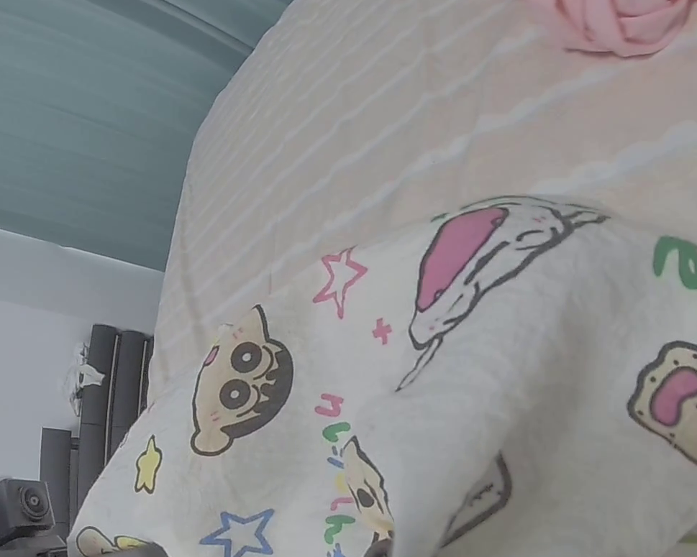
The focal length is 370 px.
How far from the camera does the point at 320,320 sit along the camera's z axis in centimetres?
12.4

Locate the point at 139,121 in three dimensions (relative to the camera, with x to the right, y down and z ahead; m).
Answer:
(-0.918, -0.711, 1.526)

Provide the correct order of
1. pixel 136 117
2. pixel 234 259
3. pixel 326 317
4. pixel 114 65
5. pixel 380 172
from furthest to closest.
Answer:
pixel 136 117, pixel 114 65, pixel 234 259, pixel 380 172, pixel 326 317

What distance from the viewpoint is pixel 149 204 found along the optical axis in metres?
1.972

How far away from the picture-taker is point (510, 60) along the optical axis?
0.273 metres

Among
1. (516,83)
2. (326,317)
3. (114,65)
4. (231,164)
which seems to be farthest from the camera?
(114,65)

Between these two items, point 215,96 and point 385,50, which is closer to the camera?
point 385,50

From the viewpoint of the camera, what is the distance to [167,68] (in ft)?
4.392

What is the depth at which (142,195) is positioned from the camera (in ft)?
6.270

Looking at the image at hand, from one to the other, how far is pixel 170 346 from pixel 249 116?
544 mm

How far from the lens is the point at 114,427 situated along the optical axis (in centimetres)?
186.3

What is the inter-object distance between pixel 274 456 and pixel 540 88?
288 mm

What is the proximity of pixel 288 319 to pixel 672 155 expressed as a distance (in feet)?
0.705

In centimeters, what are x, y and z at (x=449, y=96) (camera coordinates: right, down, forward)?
(8.6, -16.5, 31.7)

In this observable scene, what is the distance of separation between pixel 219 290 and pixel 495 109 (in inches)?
19.93

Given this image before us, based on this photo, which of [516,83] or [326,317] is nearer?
[326,317]

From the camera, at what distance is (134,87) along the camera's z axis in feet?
4.536

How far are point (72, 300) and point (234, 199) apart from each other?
2019 millimetres

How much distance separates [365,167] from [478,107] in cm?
13.3

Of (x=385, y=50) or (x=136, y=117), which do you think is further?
(x=136, y=117)

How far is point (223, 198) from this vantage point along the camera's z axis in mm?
780

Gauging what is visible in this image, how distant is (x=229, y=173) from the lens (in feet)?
2.643

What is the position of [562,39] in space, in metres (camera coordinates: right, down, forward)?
(0.143, -0.178, 0.221)
